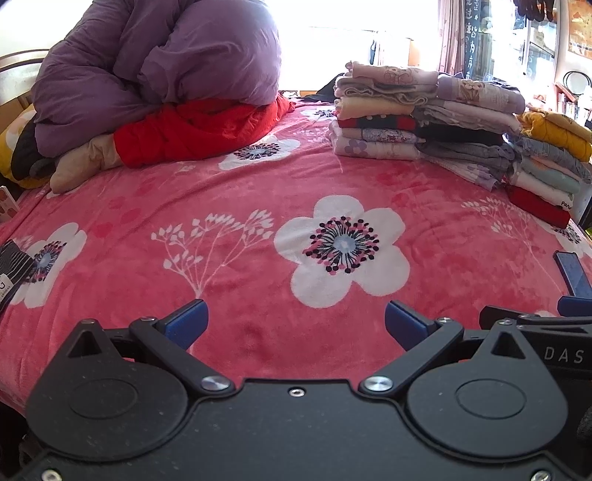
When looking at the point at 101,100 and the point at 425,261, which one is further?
the point at 101,100

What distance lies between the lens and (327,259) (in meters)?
0.388

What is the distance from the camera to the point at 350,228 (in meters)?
0.442

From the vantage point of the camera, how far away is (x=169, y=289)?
0.341 m

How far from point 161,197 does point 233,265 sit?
0.251 m

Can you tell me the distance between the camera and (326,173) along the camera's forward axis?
56.6 cm

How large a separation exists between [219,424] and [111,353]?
4.3 centimetres

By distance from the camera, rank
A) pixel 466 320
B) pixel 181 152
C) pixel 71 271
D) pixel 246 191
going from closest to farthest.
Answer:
pixel 466 320 < pixel 71 271 < pixel 246 191 < pixel 181 152

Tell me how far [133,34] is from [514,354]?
915 mm

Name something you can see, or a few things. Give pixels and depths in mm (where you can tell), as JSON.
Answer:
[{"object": "red quilt", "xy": [199, 129], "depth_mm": 626}, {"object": "bunched purple duvet", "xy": [155, 70], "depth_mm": 545}, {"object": "dark striped garment", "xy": [11, 270]}, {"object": "pink flowered blanket", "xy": [259, 192], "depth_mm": 512}]

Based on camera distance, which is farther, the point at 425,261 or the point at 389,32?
the point at 389,32

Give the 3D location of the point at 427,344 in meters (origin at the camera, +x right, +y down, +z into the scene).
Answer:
(0.041, 0.034, 0.076)

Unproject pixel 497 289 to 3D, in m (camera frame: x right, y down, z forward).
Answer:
(0.303, 0.079, 0.335)

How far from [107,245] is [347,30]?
10.984 feet

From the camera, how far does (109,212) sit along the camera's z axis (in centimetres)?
47.2

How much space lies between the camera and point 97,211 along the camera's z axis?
18.69 inches

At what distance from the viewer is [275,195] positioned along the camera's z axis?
1.655 ft

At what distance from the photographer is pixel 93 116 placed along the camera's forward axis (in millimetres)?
517
